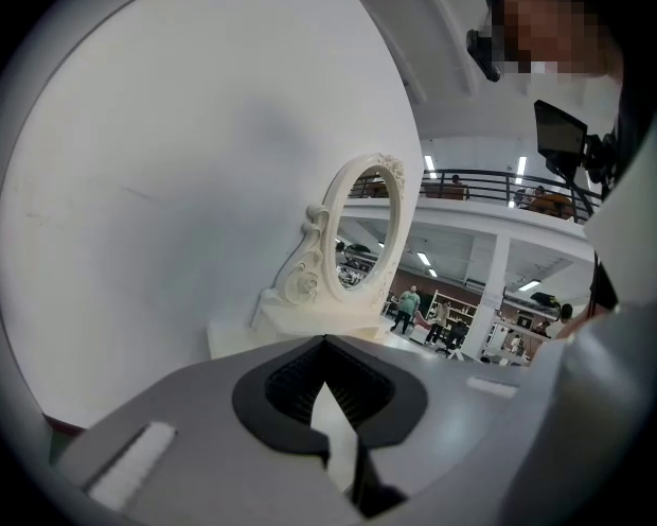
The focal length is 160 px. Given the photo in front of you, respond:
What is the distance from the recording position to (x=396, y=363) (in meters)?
0.07

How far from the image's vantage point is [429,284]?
530.0 centimetres

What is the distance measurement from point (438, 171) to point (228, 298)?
13.345ft

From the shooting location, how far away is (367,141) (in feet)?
1.89

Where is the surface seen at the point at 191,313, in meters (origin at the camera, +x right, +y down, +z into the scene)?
(-0.346, 0.131, 0.322)

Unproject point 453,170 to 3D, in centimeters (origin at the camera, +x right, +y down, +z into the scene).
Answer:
(258.5, -188.8, 255.2)

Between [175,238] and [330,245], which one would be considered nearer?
[175,238]

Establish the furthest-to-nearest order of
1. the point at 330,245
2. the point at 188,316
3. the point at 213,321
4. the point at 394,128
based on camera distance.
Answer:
the point at 394,128 → the point at 330,245 → the point at 213,321 → the point at 188,316

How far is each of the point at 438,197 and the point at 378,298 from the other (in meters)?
2.99

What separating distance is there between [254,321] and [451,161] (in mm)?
5767

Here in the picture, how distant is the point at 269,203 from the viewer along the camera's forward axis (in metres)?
0.40

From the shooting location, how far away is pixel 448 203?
7.673 feet

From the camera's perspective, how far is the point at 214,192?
0.30m

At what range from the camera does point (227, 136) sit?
27.5 centimetres

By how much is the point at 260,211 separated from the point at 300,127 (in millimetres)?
282

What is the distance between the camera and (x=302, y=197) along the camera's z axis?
1.510 feet

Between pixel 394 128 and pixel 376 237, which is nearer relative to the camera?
pixel 394 128
